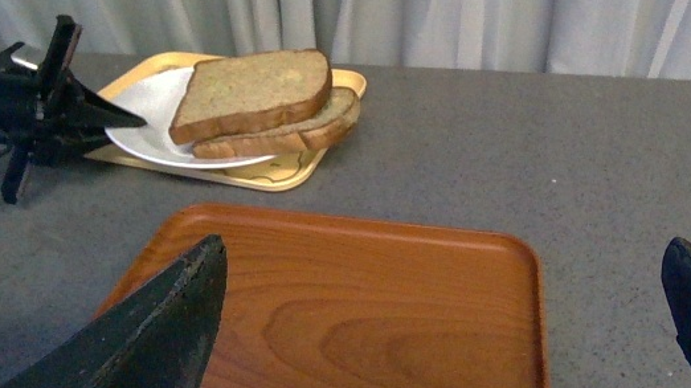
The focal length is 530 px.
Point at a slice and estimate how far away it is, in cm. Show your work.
Pixel: (264, 90)
Endpoints: (179, 105), (331, 79)
Apparent span = √((331 - 179)² + (105 - 79)²) = 154 px
Actual span ≈ 14.8 cm
Depth = focal length × actual span / apparent span = 530 × 14.8 / 154 = 50.9 cm
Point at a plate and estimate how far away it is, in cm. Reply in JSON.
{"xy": [152, 99], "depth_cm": 58.0}
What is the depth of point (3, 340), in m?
0.363
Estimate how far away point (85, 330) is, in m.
0.072
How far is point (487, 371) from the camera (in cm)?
33.5
